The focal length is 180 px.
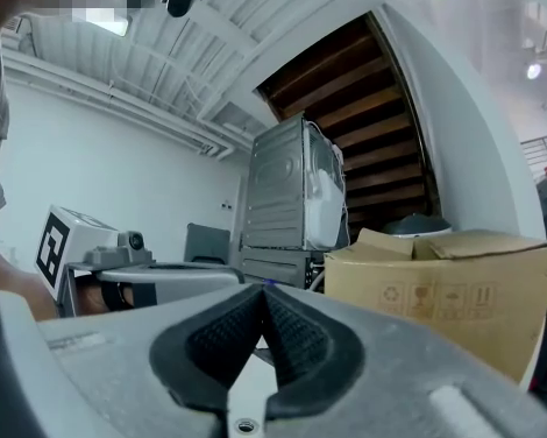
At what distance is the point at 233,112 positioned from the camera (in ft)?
6.802

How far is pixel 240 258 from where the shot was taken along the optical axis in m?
1.179

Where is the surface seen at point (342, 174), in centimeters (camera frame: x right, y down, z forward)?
(53.6, -33.4, 127.4)

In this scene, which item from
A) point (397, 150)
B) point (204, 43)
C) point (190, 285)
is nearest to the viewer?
point (190, 285)

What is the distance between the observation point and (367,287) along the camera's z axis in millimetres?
373

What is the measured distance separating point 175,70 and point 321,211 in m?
2.193

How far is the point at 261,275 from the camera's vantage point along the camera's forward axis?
3.346 feet

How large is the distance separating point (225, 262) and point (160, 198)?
1280 mm

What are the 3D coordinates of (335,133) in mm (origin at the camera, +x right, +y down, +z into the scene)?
(733, -969, 1819)

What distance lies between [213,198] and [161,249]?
1.080 m

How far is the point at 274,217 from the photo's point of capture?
102.8cm

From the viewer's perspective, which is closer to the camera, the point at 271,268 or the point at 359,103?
the point at 271,268

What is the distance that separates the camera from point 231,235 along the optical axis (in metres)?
2.752

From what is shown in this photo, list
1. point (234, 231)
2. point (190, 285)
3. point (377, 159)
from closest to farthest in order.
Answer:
point (190, 285)
point (377, 159)
point (234, 231)

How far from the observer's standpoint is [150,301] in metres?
0.104

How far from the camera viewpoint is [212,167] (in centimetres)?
266.3

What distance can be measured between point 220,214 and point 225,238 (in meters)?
0.384

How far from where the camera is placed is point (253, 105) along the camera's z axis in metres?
1.747

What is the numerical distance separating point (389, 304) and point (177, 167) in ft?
8.771

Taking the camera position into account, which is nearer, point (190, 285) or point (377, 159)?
point (190, 285)

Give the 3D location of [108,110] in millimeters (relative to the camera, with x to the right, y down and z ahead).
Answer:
(-1997, -1243, 1355)

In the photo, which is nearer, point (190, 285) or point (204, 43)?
point (190, 285)

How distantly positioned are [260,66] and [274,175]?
113.0 centimetres
